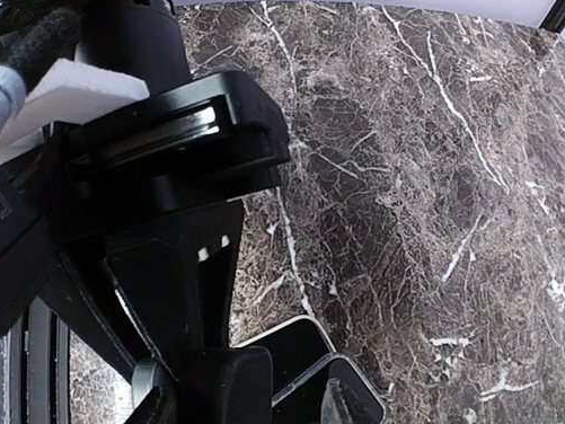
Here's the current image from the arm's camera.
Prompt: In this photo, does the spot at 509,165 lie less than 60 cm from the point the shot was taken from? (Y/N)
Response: Y.

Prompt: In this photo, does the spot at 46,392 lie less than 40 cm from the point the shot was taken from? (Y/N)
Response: Y.

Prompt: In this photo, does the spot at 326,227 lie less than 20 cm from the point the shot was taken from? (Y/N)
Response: N.

